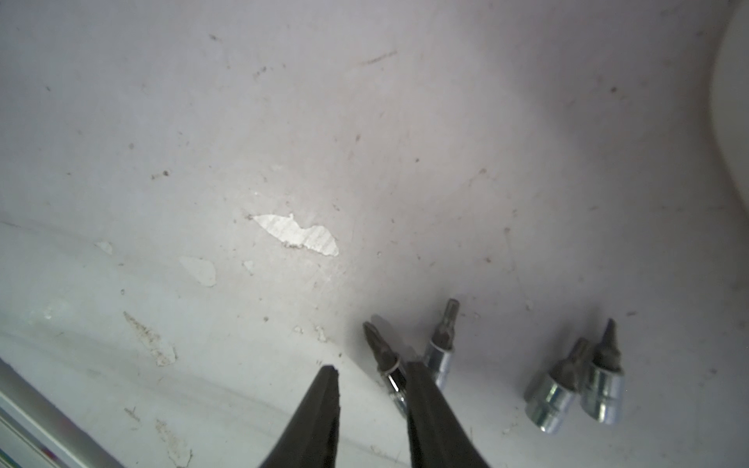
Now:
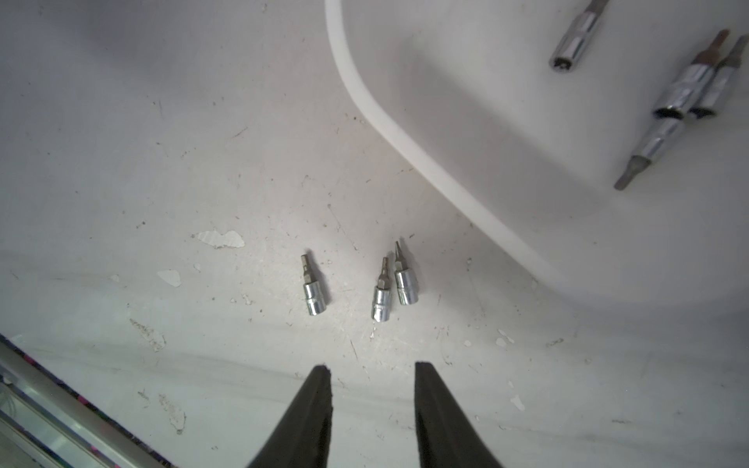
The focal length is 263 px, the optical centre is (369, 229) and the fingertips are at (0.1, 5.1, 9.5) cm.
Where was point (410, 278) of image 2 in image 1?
[618, 386]
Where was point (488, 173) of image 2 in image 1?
out of view
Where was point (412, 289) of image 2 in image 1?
[617, 404]
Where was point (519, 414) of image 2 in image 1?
out of view
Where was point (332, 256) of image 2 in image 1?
[483, 309]
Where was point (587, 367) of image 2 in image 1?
out of view
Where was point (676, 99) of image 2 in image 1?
out of view
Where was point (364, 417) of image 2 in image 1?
out of view
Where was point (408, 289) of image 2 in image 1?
[611, 403]
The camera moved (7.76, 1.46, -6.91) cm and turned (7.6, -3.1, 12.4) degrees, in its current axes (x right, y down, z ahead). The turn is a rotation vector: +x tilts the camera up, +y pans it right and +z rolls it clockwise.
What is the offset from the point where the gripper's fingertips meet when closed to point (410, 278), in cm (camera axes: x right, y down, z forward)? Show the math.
Same point in image 1: (618, 386)
Lens distortion: small
Without the rotation = (618, 386) rotated by (-7.6, 3.1, -12.4) degrees = (706, 379)
Parallax in x = 706 - 410 = 296 px
Pixels from centre = 706 - 369 = 337 px
Depth = (focal length * move right - pixels from centre * move ahead) / parallax = (263 * 7.76 - 337 * (-6.91)) / 296 = (2040.88 - (-2328.67)) / 296 = 4369.55 / 296 = 14.8 cm
Right of the camera ≈ 2.3 cm
Down from the camera ≈ 2.6 cm
From the fingertips = (right, down, depth) - fingertips = (2.3, 2.6, 14.8) - (0.1, 5.1, 9.5) = (2.2, -2.5, 5.3) cm
Between the fingers? no
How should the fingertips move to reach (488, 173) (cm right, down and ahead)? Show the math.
Same point in image 1: out of view, so can't triangulate
Estimated depth ≈ 14.0 cm
Right of the camera ≈ 6.3 cm
Down from the camera ≈ -2.7 cm
From the fingertips = (right, down, depth) - fingertips = (6.3, -2.7, 14.0) - (0.1, 5.1, 9.5) = (6.2, -7.8, 4.5) cm
Between the fingers? no
